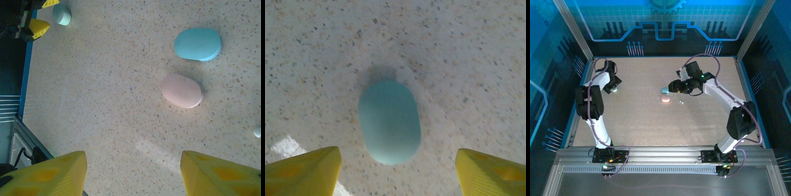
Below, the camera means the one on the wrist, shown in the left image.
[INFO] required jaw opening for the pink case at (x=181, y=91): 4.1 cm
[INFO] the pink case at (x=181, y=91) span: 6.0 cm
